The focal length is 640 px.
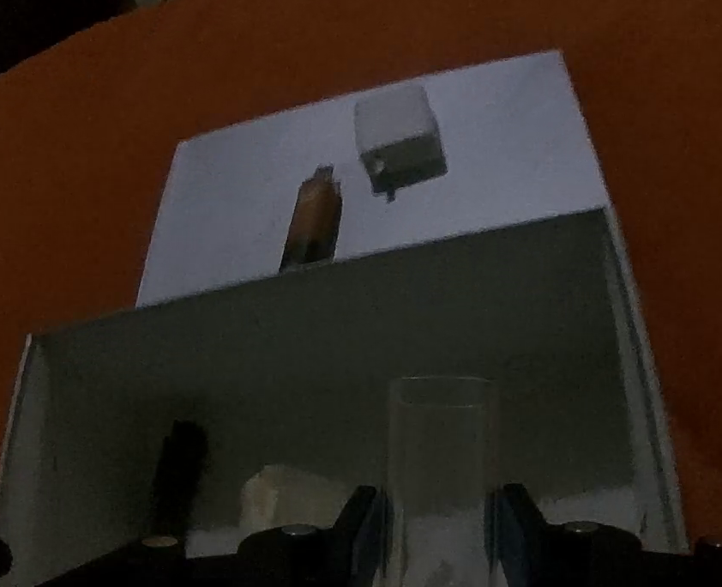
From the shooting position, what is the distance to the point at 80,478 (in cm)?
37.5

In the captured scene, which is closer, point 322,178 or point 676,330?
point 676,330

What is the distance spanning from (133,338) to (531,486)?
25.0cm

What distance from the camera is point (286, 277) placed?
0.321m

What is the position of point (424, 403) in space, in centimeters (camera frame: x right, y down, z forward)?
(1.4, 2.4, 13.6)

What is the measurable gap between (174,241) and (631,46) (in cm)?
42.5

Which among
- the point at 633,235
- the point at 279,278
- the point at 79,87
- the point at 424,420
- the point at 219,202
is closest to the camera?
the point at 424,420

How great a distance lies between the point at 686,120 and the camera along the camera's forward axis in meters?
0.439

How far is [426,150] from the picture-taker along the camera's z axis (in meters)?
0.448

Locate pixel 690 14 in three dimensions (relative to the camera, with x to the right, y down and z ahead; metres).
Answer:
(0.297, -0.271, 0.500)

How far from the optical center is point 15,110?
900 millimetres

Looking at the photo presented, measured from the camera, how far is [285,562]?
0.088 m

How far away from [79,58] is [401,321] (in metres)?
0.829

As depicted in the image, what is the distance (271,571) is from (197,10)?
2.913ft

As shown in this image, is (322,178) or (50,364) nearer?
(50,364)

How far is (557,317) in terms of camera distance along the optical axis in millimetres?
339

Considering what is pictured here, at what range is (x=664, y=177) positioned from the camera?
1.379 feet

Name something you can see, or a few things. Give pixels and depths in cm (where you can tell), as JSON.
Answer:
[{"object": "small brown bottle", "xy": [315, 213], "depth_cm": 44.2}, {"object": "white sheet", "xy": [487, 148], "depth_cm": 44.9}, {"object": "clear glass tube", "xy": [442, 483]}, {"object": "open white box", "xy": [307, 363], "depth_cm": 38.8}, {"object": "white cube-shaped adapter", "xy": [399, 136], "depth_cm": 44.5}]
